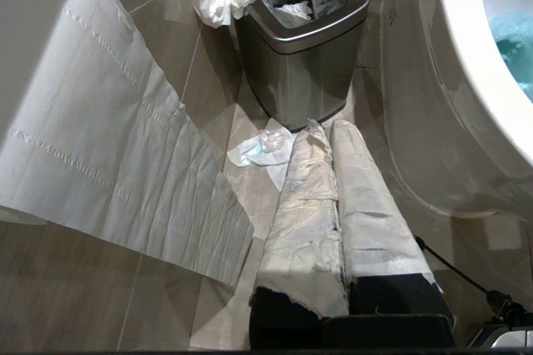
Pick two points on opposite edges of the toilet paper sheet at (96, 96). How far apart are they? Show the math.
True size ≈ 10.6 cm
Edge pixels: (57, 223), (124, 8)
Size in pixels = √((124 - 57)² + (223 - 8)²) = 225 px
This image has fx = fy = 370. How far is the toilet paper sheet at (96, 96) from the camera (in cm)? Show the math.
Depth = focal length · true size / size in pixels = 370 · 10.6 / 225 = 17.4 cm
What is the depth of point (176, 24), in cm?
48.9
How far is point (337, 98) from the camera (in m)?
0.78
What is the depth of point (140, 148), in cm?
22.0
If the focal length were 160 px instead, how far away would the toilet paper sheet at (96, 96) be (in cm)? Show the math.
Depth = focal length · true size / size in pixels = 160 · 10.6 / 225 = 7.5 cm
